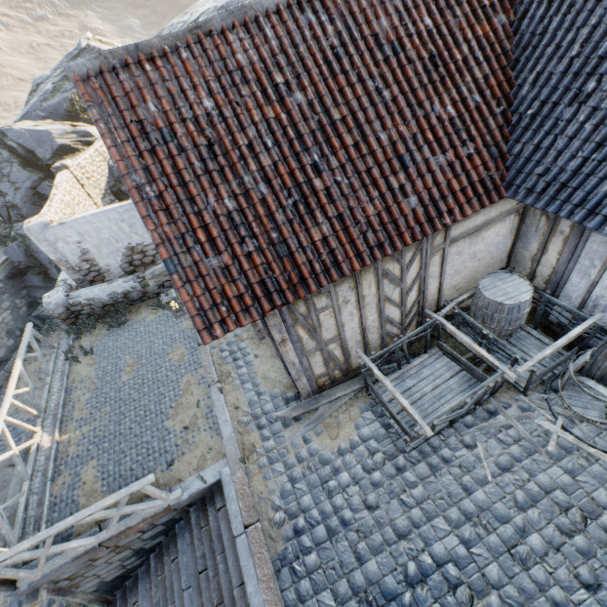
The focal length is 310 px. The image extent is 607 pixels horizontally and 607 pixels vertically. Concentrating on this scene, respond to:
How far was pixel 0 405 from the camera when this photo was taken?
43.7ft

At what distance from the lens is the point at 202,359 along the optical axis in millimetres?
8087

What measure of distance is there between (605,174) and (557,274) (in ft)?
7.39

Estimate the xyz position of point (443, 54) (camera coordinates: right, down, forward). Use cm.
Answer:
(231, -411, 520)

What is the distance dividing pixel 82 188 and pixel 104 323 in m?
7.25

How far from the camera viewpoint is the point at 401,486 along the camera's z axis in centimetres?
523

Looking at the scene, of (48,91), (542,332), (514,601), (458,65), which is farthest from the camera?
(48,91)

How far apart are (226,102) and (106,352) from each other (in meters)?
7.85

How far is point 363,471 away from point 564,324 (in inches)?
184

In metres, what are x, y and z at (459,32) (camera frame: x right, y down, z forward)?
(2.63, -4.57, 5.33)

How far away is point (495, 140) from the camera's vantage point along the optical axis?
17.1ft

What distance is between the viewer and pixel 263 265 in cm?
458

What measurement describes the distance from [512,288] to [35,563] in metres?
10.3

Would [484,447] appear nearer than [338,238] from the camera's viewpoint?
No

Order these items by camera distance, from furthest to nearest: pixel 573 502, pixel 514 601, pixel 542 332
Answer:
pixel 542 332, pixel 573 502, pixel 514 601

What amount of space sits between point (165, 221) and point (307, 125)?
2.59m

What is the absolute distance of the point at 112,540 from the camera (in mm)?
5691

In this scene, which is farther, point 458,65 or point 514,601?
point 458,65

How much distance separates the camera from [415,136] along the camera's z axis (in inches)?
198

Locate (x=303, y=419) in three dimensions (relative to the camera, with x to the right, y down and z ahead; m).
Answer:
(-0.01, 2.40, 6.43)

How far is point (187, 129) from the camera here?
4.58 meters

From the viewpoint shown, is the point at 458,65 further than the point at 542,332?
No

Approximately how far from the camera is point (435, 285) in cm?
615
